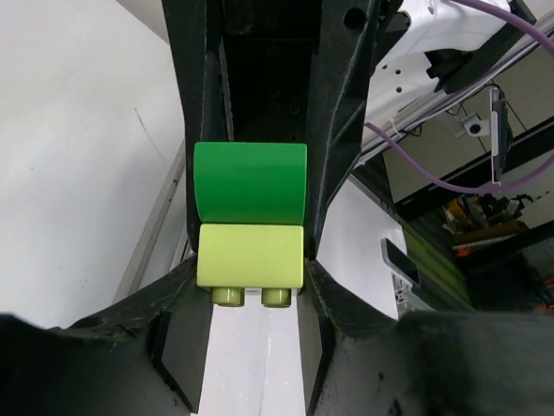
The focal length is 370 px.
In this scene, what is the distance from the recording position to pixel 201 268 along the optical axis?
108 millimetres

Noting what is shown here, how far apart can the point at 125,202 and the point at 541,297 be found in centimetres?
439.3

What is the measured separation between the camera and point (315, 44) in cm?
15.5

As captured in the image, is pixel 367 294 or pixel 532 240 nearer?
pixel 367 294

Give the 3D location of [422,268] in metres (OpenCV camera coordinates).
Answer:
(1.362, 0.566, 3.469)

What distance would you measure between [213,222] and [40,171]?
1.214 feet

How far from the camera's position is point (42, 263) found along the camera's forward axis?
13.70 inches

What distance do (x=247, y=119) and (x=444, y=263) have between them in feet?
14.038

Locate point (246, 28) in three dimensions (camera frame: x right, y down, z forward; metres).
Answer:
(-0.013, -0.074, 0.153)

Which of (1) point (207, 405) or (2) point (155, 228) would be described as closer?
(1) point (207, 405)

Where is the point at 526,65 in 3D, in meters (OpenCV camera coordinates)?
(2.181, -1.248, 3.268)

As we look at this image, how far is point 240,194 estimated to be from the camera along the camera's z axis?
0.347 ft

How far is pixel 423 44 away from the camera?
0.339 m

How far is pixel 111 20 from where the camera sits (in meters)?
0.603

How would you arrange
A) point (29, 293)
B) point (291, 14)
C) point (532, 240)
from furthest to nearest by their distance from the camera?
point (532, 240) → point (29, 293) → point (291, 14)

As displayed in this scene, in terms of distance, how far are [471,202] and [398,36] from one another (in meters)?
4.736

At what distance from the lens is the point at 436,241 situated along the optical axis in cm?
413.9

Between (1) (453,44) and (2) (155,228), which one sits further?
(2) (155,228)

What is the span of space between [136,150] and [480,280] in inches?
174.83

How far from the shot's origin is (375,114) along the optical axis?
47.7cm

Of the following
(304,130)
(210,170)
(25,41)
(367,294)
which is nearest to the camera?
(210,170)

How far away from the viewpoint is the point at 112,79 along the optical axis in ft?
1.763

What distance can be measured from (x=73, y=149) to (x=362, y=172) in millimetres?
3352
